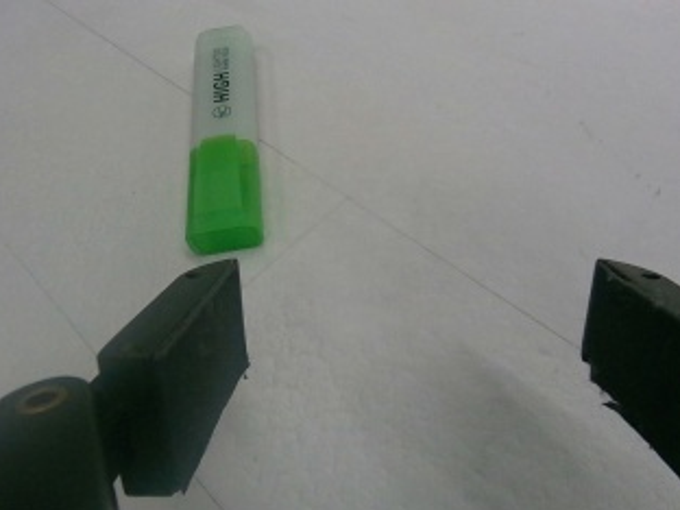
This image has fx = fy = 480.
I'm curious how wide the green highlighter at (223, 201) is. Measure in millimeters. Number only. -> 23
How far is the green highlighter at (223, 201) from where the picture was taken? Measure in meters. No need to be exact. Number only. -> 0.15
